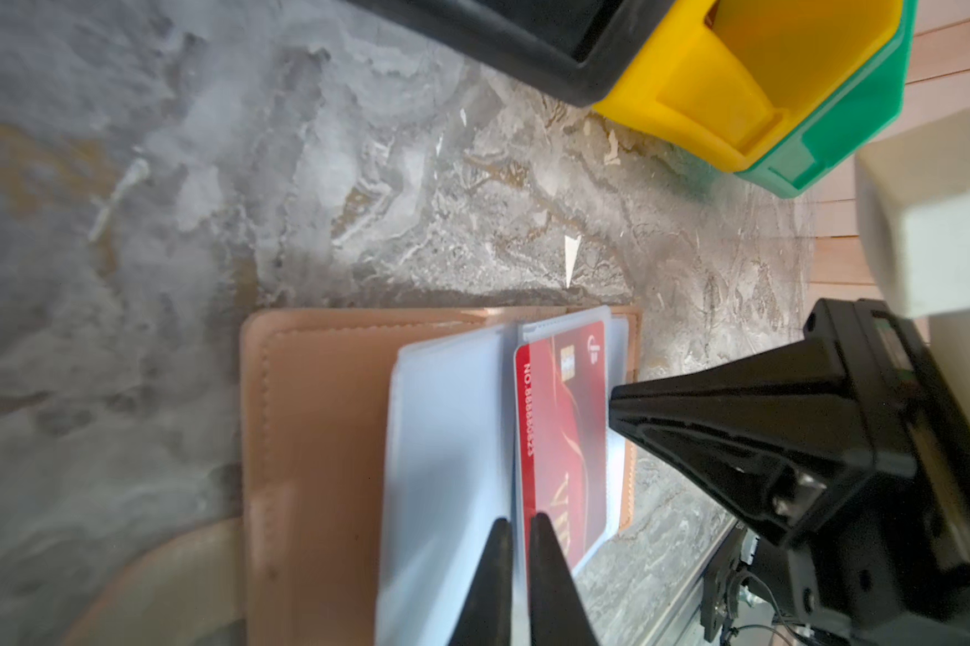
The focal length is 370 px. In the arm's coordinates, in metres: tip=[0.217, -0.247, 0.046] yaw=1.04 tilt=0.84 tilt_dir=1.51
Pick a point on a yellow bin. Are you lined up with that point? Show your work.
Yellow bin: pixel (737, 66)
Going straight down, the gripper lands at: (469, 496)
Gap right in the image ≈ 0.082 m
Gap up in the image ≈ 0.126 m
Image right, in the arm's axes = (cos(yaw), sin(yaw)) = (cos(1.04), sin(1.04)) = (0.506, 0.862)
Image up, in the arm's axes = (-sin(yaw), cos(yaw)) = (-0.862, 0.506)
Move = gap right * image right + gap up * image up = 0.082 * (0.506, 0.862) + 0.126 * (-0.862, 0.506) = (-0.067, 0.134) m
New position = tip + move = (0.217, -0.247) + (-0.067, 0.134) = (0.150, -0.113) m
Distance to move = sqrt((-0.067)^2 + 0.134^2) = 0.150 m
Lined up (within 0.02 m)? 0.150 >= 0.02, so no
